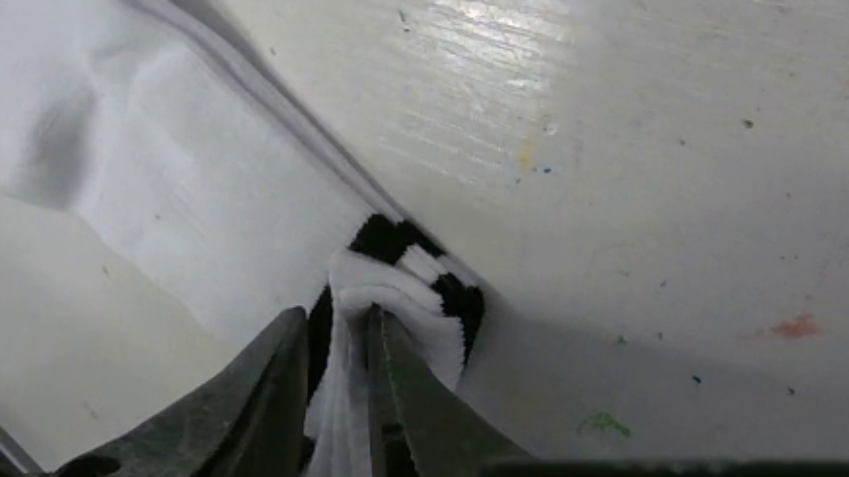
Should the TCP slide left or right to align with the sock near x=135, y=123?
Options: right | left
left
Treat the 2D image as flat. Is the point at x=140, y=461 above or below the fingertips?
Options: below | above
below
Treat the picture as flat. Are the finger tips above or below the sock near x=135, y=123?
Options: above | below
below
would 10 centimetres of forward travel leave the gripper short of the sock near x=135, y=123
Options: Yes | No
No
